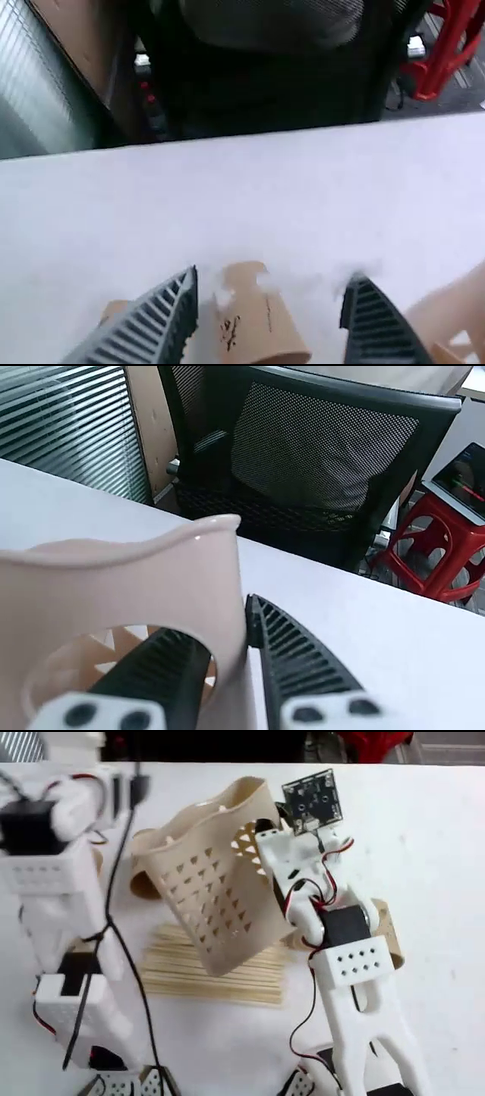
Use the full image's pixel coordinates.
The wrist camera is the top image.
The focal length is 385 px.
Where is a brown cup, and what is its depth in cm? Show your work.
Position in the image: (257, 336)
Opposite edges: (215, 331), (289, 311)
Size in the image = √((289 − 215)² + (331 − 311)²) = 77 px
Actual size ≈ 5.7 cm
Distance from the camera = focal length × actual size ÷ size in the image = 385 × 5.7 ÷ 77 = 28.5 cm
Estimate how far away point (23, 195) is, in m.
0.407
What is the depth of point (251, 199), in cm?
38.4
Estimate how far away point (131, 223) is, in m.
0.388
